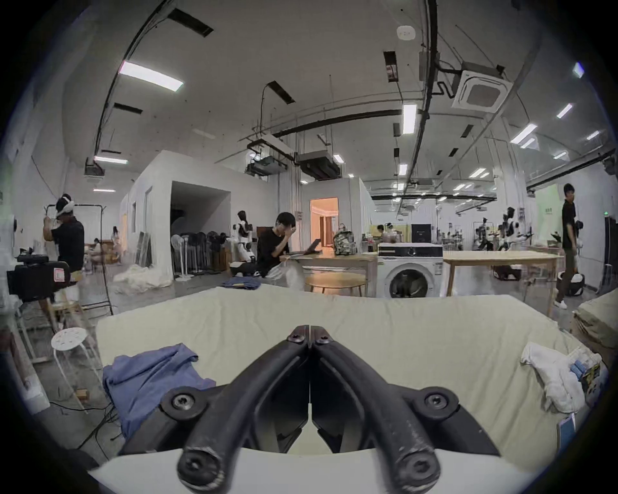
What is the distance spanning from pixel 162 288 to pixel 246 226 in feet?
7.672

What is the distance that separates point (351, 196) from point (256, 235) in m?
3.679

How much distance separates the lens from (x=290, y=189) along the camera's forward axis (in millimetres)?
6561

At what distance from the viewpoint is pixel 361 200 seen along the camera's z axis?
21.502 ft

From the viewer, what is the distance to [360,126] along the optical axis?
597.9 cm

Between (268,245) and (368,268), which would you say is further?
(268,245)

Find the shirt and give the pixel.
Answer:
(147, 381)

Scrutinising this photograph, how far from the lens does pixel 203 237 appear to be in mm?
4610

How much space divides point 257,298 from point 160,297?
8.951ft

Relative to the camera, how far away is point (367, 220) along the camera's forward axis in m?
7.321

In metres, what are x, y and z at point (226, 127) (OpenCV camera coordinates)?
(-3.214, -4.655, 5.683)

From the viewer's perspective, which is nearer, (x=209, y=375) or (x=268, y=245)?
(x=209, y=375)

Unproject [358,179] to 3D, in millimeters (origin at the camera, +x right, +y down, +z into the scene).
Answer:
(1846, -2494, 6337)

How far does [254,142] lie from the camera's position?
14.678 feet

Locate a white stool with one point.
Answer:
(69,338)

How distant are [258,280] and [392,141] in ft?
27.799

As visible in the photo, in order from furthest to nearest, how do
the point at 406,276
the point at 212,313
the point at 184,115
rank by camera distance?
the point at 184,115 > the point at 406,276 > the point at 212,313

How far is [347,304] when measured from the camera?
0.929m

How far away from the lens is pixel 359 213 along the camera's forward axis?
20.870 ft
